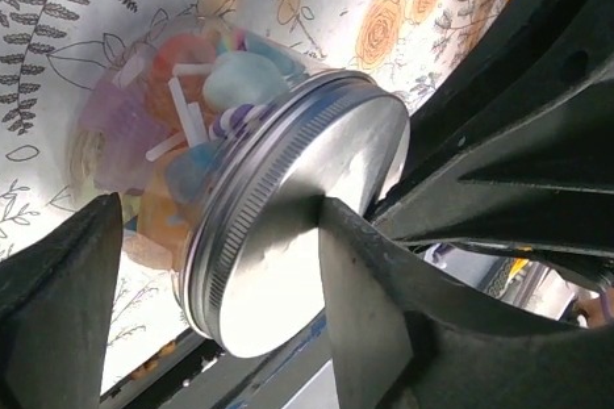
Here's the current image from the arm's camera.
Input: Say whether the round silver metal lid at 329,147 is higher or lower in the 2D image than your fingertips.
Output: Higher.
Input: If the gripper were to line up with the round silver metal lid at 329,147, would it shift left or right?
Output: Right.
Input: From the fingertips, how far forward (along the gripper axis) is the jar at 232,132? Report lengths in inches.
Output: 0.2 in.
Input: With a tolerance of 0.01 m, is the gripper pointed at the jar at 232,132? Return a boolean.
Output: False
